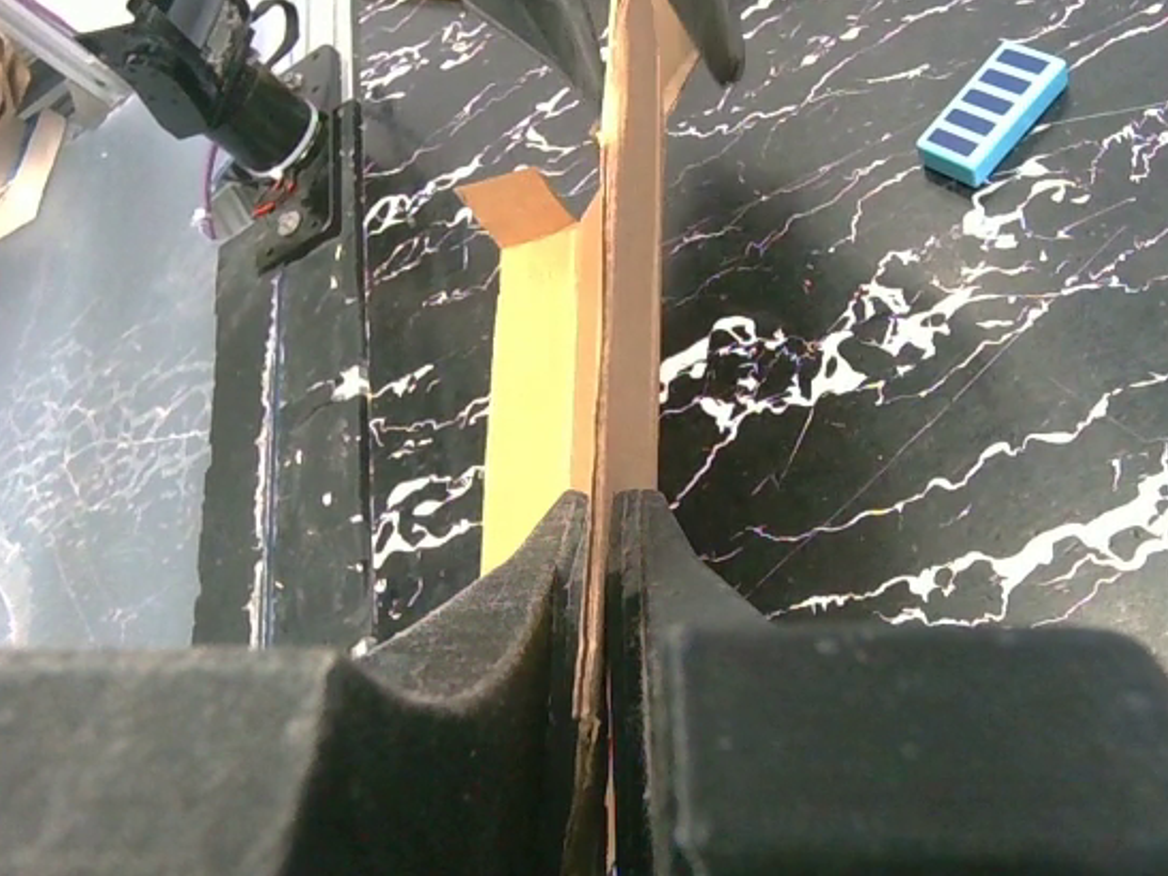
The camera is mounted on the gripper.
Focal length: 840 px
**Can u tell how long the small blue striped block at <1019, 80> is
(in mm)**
I'd guess 60 mm.

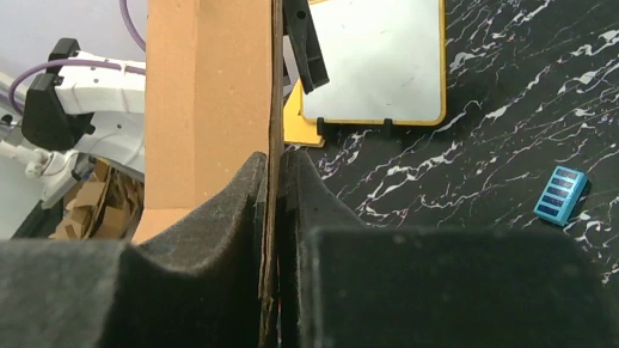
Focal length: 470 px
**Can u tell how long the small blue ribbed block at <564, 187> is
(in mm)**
I'd guess 58 mm.

